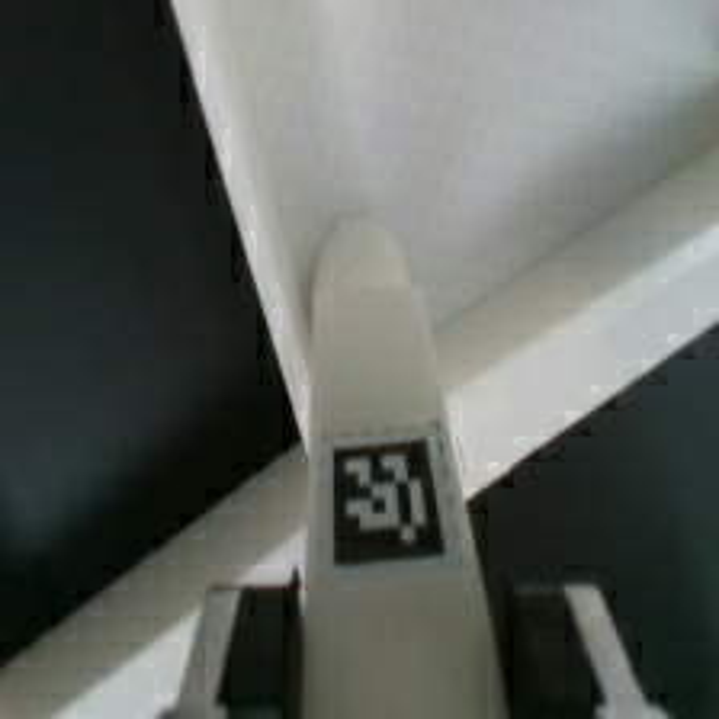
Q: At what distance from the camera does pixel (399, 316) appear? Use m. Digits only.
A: 0.105
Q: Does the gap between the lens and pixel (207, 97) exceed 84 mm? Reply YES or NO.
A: YES.
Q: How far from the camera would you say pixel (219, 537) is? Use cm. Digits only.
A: 18.6
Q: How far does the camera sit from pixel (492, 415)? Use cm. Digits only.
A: 17.4
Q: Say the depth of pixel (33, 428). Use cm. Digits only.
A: 17.7
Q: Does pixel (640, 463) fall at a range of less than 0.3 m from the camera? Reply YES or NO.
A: YES.
